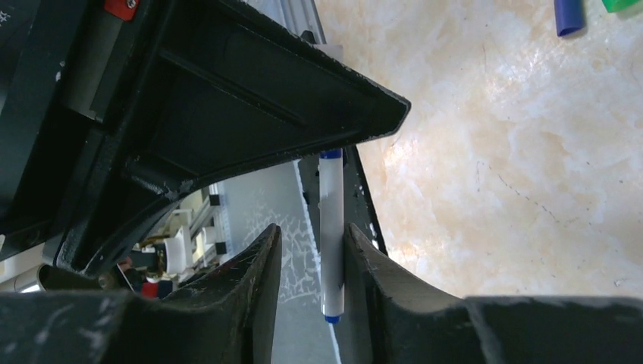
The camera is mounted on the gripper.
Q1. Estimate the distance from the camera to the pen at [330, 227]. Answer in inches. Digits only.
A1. 4.9

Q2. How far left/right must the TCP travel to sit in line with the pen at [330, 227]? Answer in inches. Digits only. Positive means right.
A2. 0.3

